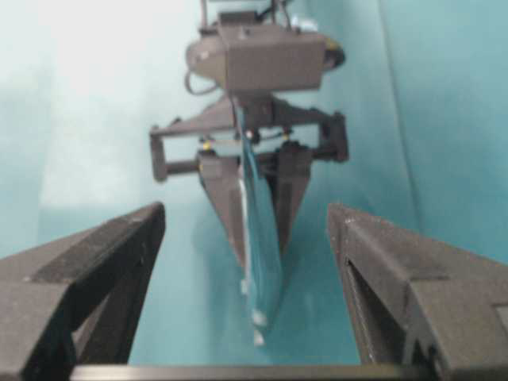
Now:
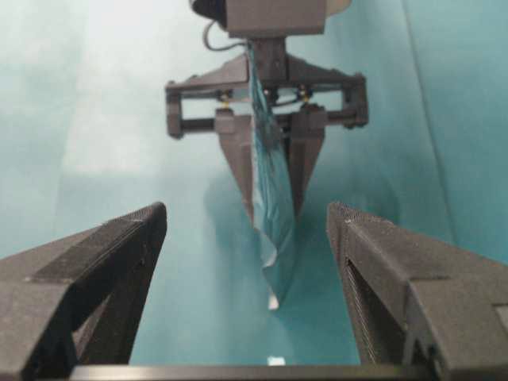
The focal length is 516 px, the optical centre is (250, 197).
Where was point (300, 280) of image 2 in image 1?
[283, 312]
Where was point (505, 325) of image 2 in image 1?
on the gripper
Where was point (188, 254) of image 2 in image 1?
[173, 288]
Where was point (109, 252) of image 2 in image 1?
on the gripper
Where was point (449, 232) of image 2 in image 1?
hidden
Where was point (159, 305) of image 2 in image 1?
[147, 342]
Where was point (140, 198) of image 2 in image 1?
hidden
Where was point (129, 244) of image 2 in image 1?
on the gripper
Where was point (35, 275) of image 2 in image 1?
on the gripper
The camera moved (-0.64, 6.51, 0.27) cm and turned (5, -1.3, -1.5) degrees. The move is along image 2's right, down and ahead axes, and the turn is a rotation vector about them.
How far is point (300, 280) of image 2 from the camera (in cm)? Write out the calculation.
Same point in image 1: (283, 312)
Lens distortion: small
Corrected for the turn = (283, 312) rotated by (-5, 1.3, 1.5) degrees = (292, 362)
Disparity in y = 362 - 280 = 82 px
Pixels from centre = 362 - 197 = 165 px
Depth = (focal length * move down - pixels from centre * move ahead) / disparity = (516 * 6.51 - 165 * 0.27) / 82 = (3359.16 - 44.55) / 82 = 3314.61 / 82 = 40.4 cm
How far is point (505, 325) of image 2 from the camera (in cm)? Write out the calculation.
Same point in image 1: it moves with the camera, so can't triangulate
Estimated depth: about 7.7 cm
